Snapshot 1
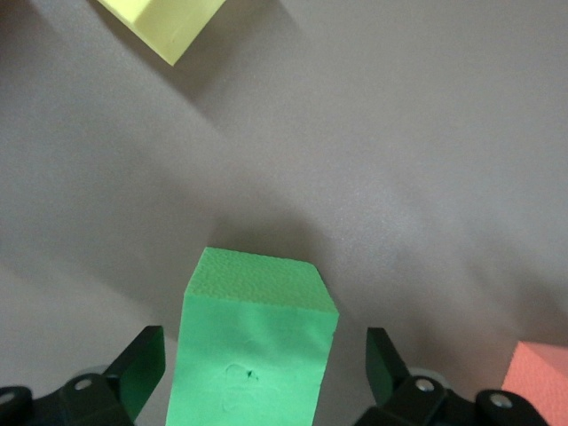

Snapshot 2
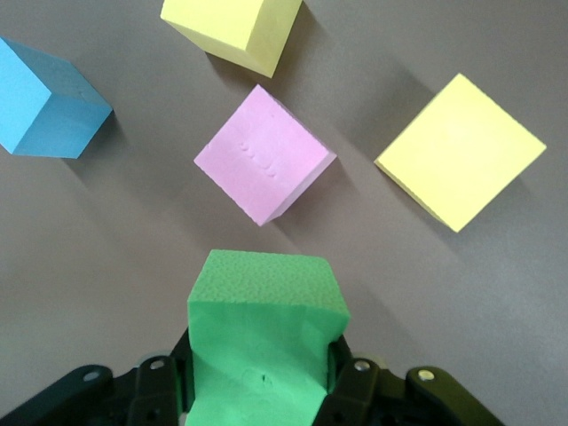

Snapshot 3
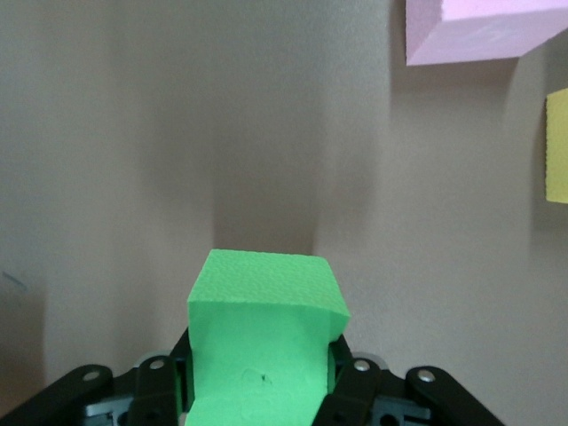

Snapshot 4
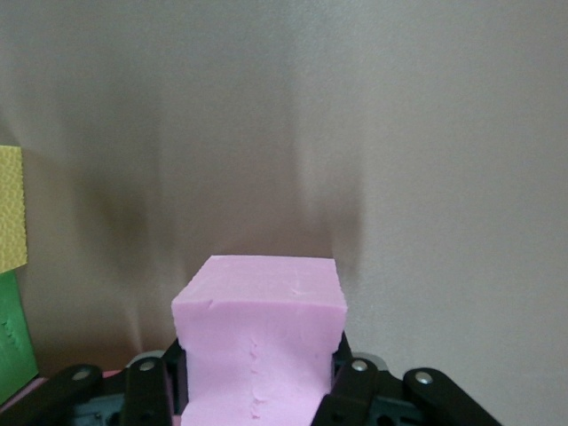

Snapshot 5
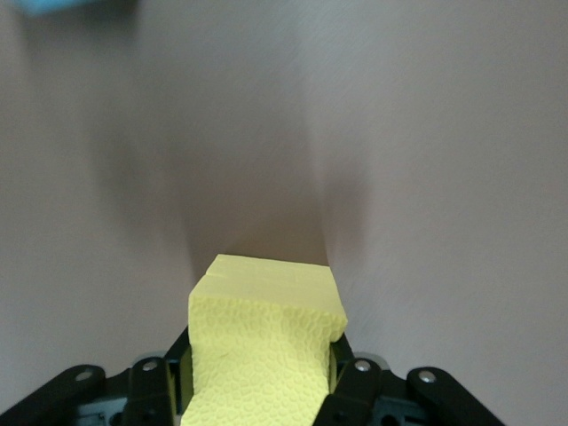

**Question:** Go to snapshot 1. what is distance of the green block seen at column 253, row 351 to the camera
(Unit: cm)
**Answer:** about 13.2 cm

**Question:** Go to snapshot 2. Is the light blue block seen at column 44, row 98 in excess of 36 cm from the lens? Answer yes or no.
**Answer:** no

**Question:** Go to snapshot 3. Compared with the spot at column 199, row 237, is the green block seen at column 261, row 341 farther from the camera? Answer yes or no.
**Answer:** no

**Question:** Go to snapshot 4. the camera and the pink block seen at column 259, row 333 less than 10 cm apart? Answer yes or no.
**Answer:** no

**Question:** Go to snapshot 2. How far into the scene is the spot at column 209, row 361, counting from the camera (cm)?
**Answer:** about 12.8 cm

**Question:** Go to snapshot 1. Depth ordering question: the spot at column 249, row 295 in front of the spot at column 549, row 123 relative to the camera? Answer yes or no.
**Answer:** yes

